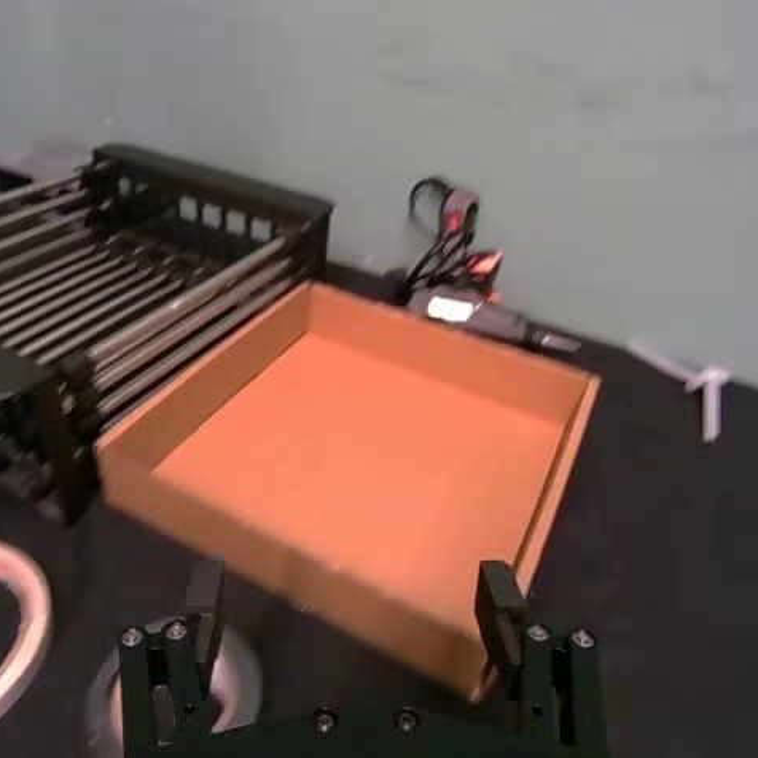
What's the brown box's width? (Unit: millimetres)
Approximately 200mm.
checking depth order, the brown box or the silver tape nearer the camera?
The nearer one is the silver tape.
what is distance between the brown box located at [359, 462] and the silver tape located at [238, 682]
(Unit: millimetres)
142mm or so.
